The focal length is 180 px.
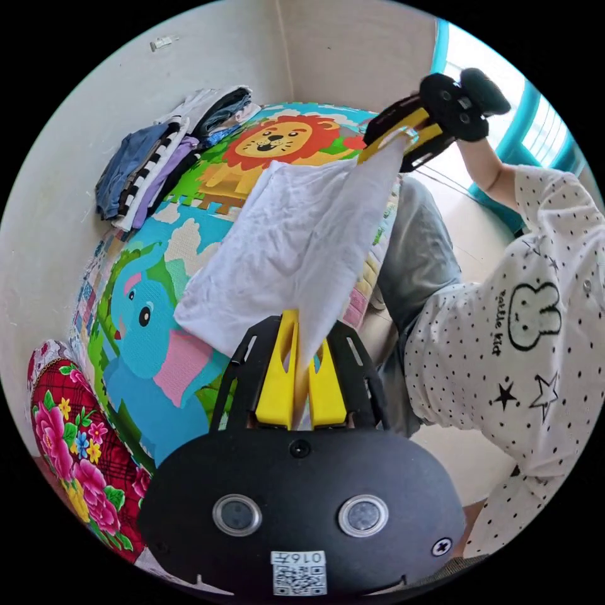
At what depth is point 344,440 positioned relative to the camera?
0.046 meters

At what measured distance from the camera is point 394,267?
1.081 feet
